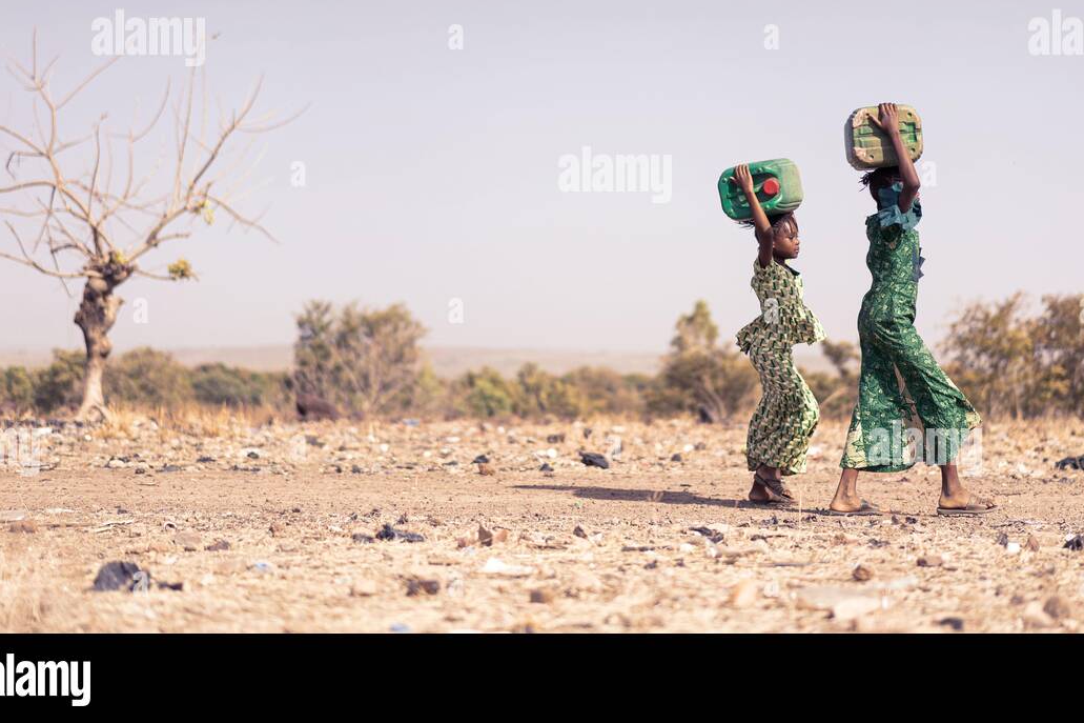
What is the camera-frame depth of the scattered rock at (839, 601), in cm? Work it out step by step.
Opposite edges: (794, 603), (884, 603)
True size across the view ≈ 33.7 cm
Apparent size = 884 − 794 = 90 px
Focal length ≈ 1140 px
Depth = focal length × true size / apparent size = 1140 × 33.7 / 90 = 426.9 cm
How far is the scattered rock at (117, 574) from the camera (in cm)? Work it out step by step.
Opposite edges: (92, 579), (151, 579)
True size across the view ≈ 24.5 cm
Apparent size = 151 − 92 = 59 px
Depth = focal length × true size / apparent size = 1140 × 24.5 / 59 = 473.4 cm
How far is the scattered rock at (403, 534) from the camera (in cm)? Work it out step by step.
Opposite edges: (375, 532), (424, 536)
True size across the view ≈ 26.2 cm
Apparent size = √((424 − 375)² + (536 − 532)²) = 49 px
Depth = focal length × true size / apparent size = 1140 × 26.2 / 49 = 609.6 cm
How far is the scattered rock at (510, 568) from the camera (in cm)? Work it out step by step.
Opposite edges: (483, 563), (529, 575)
True size across the view ≈ 21.1 cm
Apparent size = √((529 − 483)² + (575 − 563)²) = 48 px
Depth = focal length × true size / apparent size = 1140 × 21.1 / 48 = 501.1 cm
